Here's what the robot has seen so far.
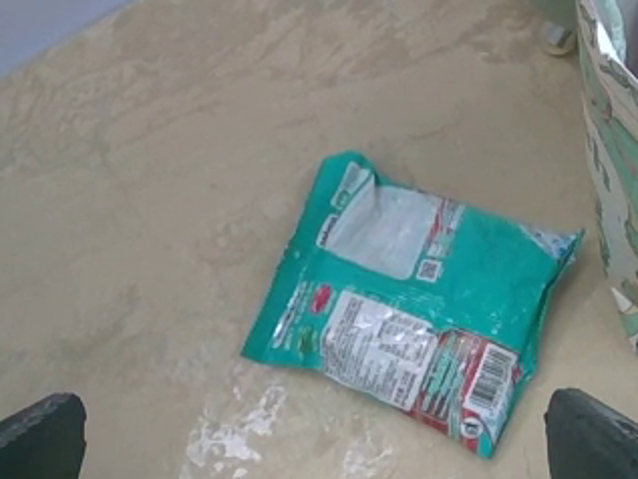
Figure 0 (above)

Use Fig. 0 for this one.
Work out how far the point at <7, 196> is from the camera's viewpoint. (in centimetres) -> 55.9
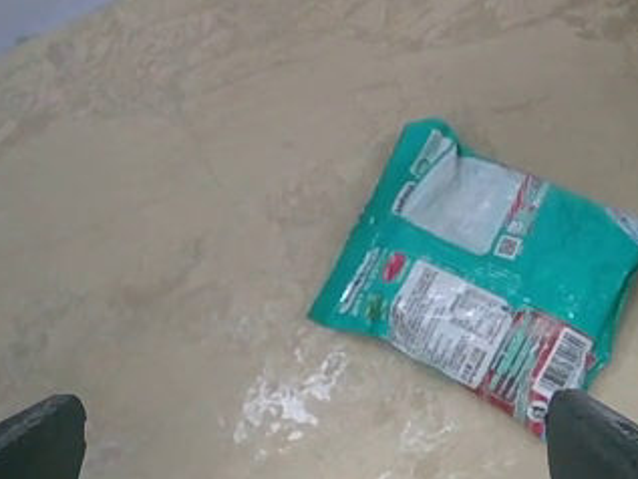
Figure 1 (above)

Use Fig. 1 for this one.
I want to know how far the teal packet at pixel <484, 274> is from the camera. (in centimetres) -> 40.4
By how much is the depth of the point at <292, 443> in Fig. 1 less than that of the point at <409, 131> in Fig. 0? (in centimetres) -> 7.2
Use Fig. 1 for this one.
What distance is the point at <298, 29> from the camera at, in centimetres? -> 54.7
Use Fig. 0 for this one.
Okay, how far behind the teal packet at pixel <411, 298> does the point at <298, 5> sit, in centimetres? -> 15.2
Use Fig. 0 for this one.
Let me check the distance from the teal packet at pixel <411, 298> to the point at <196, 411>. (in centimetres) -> 14.6
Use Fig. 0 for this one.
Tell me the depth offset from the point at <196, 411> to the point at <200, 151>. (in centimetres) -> 7.7
